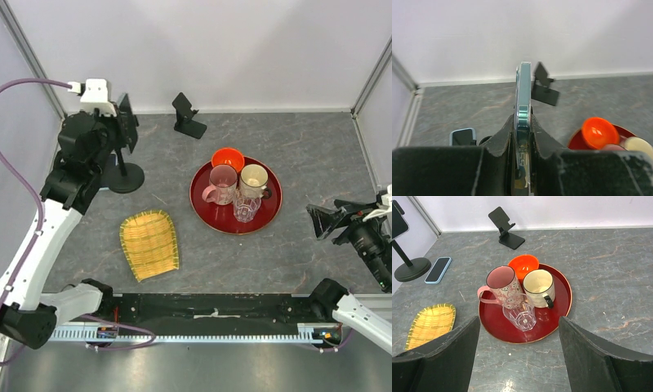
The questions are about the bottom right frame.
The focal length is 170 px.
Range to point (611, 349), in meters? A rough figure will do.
0.08 meters
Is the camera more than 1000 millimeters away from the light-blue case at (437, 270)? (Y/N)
N
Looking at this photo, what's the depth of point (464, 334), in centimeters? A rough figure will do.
11 centimeters
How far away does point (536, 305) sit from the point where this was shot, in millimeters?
529 millimeters
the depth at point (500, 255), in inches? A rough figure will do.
29 inches
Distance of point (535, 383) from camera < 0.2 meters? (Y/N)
N
